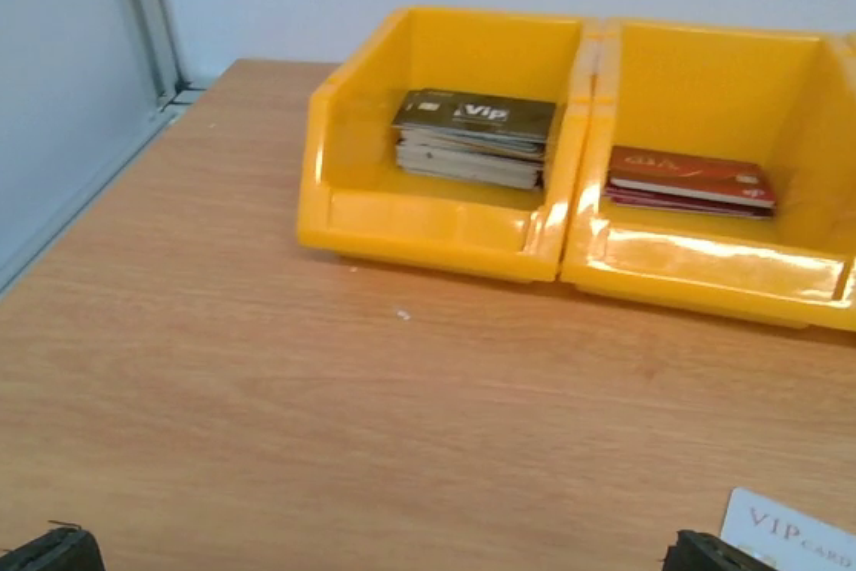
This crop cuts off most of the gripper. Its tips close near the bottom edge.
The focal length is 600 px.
Ignoring left-right and up-down, how far ahead of the fingers along the gripper's axis is the pale whitish card?

About 0.076 metres.

Estimate the sideways and vertical offset of the end bin seen at [364, 207] from the gripper's line of sight.

Left 0.010 metres; up 0.014 metres.

which way to nudge the arm for the pale whitish card, left or right

Right.

Along the approach axis only, how far from the fingertips to the end bin seen at [364, 207]?

About 0.203 metres.

